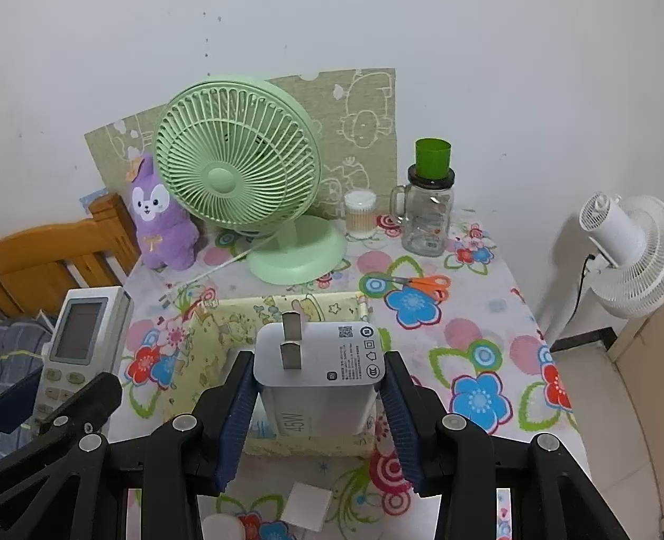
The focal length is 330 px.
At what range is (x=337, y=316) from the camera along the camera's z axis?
1.214 ft

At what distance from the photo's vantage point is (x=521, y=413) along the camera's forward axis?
313 mm

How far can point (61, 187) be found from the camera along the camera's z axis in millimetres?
536

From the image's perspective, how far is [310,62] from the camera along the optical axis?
1.467ft

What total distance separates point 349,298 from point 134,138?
0.505 metres

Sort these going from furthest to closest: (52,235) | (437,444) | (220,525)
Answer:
(52,235), (220,525), (437,444)

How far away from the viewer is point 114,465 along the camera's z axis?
2.24 inches

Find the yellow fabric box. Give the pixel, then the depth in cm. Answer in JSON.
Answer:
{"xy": [236, 322], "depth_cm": 38.0}

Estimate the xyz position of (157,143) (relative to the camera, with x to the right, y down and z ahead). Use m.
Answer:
(-0.212, -0.157, 0.339)

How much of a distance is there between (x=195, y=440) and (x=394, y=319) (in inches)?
15.43

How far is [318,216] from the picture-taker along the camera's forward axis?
64.5cm

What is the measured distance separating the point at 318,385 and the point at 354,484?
256 mm

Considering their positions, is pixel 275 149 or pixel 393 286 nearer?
pixel 275 149

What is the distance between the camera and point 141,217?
0.515 metres

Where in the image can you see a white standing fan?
(634,254)

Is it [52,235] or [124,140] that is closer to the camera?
[124,140]

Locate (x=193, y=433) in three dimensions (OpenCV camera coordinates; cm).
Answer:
(-3.5, 4.1, 7.0)

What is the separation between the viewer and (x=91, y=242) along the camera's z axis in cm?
60.1

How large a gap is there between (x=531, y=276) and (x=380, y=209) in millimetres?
501
